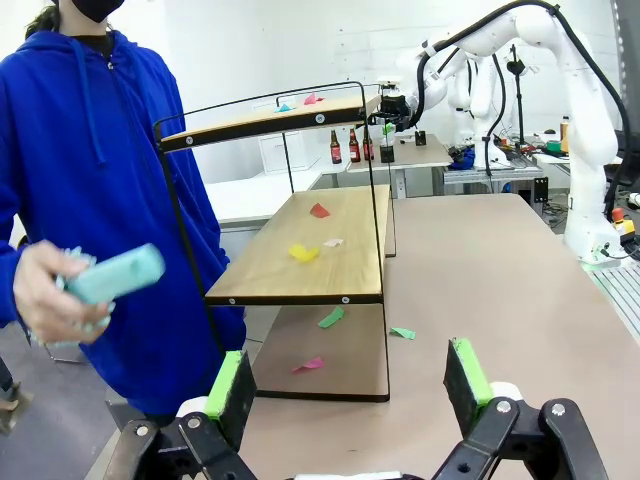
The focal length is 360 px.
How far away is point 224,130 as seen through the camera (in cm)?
31.1

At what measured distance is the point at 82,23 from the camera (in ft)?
1.33

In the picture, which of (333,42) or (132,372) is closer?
(132,372)

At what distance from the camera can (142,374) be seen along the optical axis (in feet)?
1.84

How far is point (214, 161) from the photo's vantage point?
2020 millimetres

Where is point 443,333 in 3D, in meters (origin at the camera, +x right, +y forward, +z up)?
(0.179, 0.518, -0.131)

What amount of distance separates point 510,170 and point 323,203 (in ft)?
5.90

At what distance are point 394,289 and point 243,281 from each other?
12.72 inches

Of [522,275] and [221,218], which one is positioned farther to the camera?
[221,218]

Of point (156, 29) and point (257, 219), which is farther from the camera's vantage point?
point (156, 29)

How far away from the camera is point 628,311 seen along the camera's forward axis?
63.3 cm

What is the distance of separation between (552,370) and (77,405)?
2015mm

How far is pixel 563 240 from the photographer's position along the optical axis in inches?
36.27

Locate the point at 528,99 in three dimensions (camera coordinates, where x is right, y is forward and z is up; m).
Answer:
(2.056, 3.051, 1.483)

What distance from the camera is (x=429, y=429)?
0.37 metres

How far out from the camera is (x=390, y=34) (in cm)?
296.6

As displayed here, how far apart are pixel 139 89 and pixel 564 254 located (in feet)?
2.86

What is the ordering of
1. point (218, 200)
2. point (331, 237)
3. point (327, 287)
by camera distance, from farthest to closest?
point (218, 200), point (331, 237), point (327, 287)

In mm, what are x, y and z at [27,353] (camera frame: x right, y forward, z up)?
(-2080, 1848, -748)

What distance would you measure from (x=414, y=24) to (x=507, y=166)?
1844 millimetres

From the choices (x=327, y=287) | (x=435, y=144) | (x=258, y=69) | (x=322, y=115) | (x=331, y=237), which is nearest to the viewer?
(x=322, y=115)

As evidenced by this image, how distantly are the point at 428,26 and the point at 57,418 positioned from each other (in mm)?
4077

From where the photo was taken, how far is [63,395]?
150.5 cm
